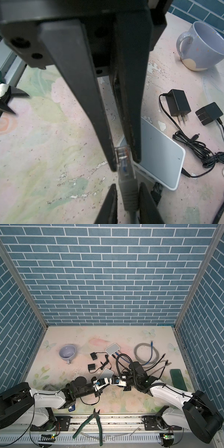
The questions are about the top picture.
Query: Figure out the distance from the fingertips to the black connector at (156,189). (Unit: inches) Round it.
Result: 4 in
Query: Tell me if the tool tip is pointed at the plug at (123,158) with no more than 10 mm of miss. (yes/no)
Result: No
